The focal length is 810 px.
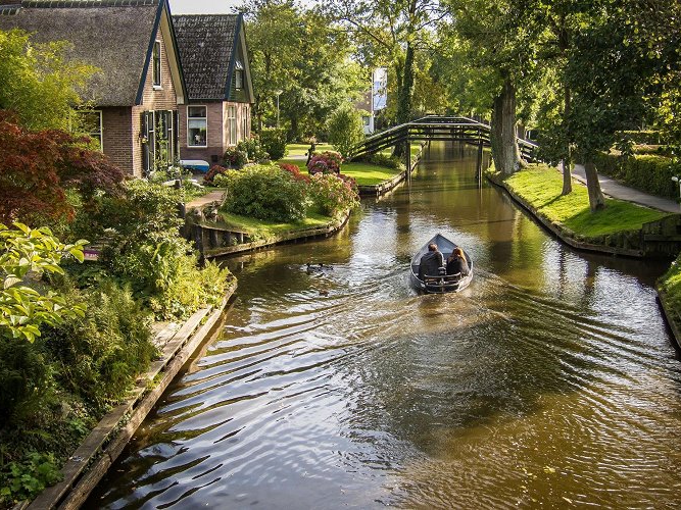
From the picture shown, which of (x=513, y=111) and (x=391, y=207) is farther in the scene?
(x=513, y=111)

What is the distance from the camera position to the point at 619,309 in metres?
20.7

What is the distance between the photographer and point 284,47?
2478 inches

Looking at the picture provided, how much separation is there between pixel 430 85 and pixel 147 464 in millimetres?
60260

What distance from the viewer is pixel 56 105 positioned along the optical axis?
2480 cm

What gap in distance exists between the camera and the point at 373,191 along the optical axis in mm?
45582

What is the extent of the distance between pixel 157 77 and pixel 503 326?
71.2 feet

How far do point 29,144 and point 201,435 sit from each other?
6.34 m

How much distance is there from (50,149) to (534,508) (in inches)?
417

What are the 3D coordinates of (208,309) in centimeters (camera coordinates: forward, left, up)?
(1960, 318, -132)

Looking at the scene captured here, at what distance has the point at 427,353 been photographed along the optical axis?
1688cm

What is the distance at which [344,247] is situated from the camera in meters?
29.2

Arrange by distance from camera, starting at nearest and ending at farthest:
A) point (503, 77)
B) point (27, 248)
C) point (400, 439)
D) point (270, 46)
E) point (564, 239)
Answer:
point (27, 248) → point (400, 439) → point (564, 239) → point (503, 77) → point (270, 46)

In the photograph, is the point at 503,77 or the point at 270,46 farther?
the point at 270,46

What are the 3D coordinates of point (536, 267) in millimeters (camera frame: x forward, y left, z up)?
(25629, -6214, -404)

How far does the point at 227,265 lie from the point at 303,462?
1448cm

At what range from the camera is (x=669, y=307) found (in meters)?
19.6

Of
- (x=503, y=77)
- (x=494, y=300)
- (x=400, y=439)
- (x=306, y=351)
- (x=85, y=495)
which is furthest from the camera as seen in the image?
(x=503, y=77)

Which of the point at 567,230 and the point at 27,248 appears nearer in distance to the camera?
the point at 27,248

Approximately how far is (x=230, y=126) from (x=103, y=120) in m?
15.2

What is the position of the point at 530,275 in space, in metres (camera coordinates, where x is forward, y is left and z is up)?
(24.34, -5.72, -0.63)

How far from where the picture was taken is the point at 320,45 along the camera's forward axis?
60981 mm

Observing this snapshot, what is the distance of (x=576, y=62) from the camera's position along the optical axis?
70.1 ft
